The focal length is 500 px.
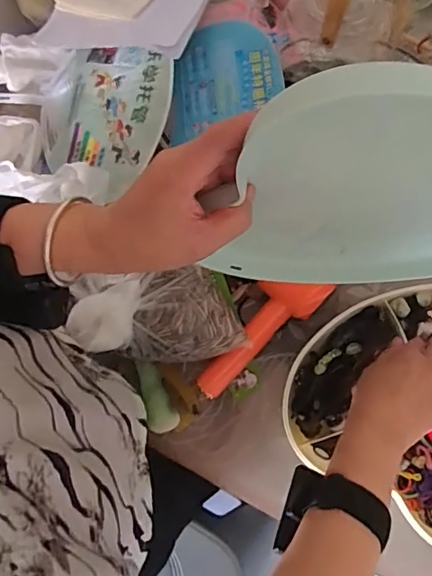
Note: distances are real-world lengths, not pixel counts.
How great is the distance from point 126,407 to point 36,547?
0.228 m

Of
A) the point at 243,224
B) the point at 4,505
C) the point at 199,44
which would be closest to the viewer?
the point at 4,505

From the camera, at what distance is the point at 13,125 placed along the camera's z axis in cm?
67.8

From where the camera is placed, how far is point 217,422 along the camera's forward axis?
1.940 ft

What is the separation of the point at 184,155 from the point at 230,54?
363mm

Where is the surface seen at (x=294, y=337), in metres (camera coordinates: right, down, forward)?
(0.101, 0.059, 0.608)

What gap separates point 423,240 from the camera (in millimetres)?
409

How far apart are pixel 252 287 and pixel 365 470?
0.274 m

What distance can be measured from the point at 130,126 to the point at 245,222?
329 mm

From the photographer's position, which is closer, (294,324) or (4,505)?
(4,505)

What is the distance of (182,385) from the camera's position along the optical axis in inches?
23.78

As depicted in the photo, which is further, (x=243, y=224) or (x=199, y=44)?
(x=199, y=44)

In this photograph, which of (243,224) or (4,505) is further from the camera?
(243,224)

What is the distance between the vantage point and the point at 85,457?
0.405 metres

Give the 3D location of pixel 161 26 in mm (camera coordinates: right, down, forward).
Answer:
(-61, -316, 594)

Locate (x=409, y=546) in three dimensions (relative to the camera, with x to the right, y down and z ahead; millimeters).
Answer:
(218, 285, 544)

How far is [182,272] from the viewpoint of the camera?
21.71 inches

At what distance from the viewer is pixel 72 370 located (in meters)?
0.440

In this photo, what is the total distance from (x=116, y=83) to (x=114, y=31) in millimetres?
65

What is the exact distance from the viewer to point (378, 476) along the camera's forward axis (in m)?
0.389

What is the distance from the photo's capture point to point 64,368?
1.416ft

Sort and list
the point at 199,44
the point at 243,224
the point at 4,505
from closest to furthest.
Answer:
the point at 4,505, the point at 243,224, the point at 199,44

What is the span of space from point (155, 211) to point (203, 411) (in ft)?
1.140
